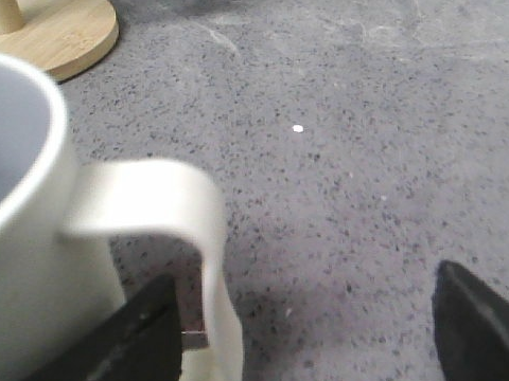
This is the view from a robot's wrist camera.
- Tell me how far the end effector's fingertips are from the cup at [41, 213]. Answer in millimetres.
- 59 mm.
